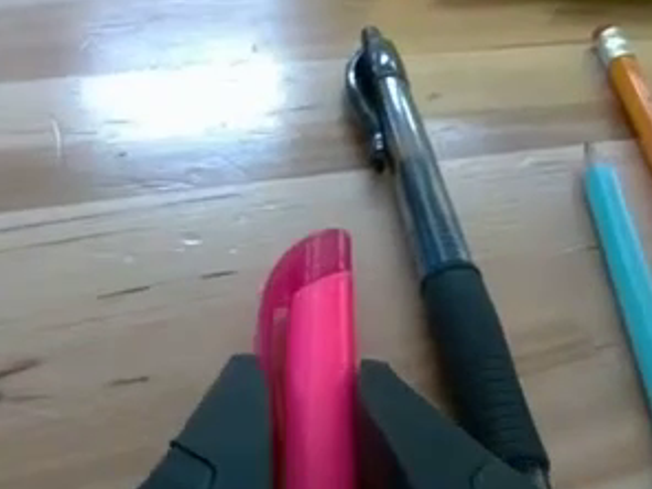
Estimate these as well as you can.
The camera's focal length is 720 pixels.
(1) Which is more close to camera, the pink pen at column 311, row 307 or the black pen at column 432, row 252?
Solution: It's the pink pen.
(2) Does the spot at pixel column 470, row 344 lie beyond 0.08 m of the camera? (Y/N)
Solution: Y.
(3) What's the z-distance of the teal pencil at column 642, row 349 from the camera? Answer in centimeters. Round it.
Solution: It's about 13 cm away.
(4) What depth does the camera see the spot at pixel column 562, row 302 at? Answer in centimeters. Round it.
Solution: I'd estimate 13 cm.
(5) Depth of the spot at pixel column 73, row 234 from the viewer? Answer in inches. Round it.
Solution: The depth is 5 in.
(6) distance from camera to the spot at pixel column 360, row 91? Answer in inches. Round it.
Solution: It's roughly 6 in from the lens.
